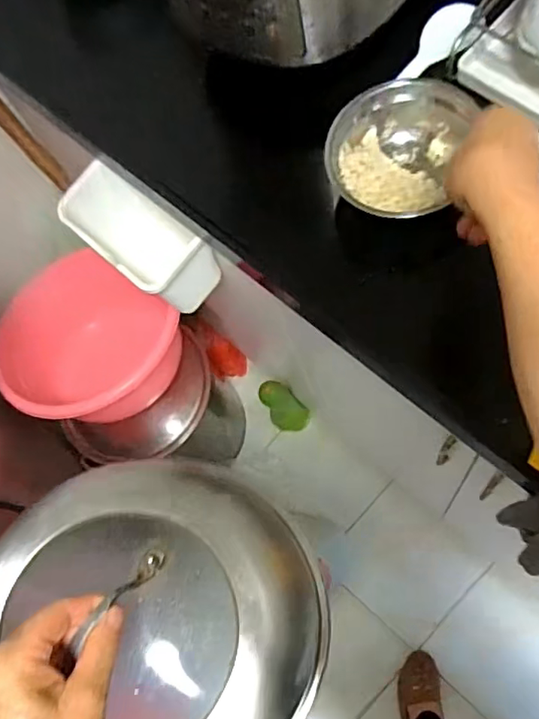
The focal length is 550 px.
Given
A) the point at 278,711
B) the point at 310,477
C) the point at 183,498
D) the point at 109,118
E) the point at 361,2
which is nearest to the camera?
the point at 278,711

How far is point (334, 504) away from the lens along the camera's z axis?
122.6 cm

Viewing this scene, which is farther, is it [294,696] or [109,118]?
[109,118]

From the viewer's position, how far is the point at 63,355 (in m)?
1.108

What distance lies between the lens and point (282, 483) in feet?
4.074

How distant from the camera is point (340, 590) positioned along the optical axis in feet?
3.829

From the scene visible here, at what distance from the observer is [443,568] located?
112.5 centimetres

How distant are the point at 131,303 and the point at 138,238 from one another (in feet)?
0.884

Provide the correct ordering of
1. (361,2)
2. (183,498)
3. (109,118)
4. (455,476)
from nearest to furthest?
(183,498)
(361,2)
(109,118)
(455,476)

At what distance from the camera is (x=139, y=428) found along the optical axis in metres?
1.120

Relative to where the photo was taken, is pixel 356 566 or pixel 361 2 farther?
pixel 356 566

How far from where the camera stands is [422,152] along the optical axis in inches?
25.79

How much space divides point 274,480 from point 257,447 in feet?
0.688

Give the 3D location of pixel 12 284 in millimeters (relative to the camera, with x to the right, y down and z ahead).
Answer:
(-549, -139, 1301)

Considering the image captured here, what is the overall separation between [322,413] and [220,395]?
0.798 feet

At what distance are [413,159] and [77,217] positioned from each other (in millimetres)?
447

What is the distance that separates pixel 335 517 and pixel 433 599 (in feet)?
0.929

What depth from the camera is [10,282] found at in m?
1.298

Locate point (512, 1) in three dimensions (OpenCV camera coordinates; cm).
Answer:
(25.7, -36.0, 64.2)

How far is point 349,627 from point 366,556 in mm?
165

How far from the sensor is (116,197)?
2.707 feet

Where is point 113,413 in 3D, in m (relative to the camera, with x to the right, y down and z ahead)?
(-0.287, 0.113, 1.052)

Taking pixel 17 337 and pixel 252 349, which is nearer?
pixel 17 337
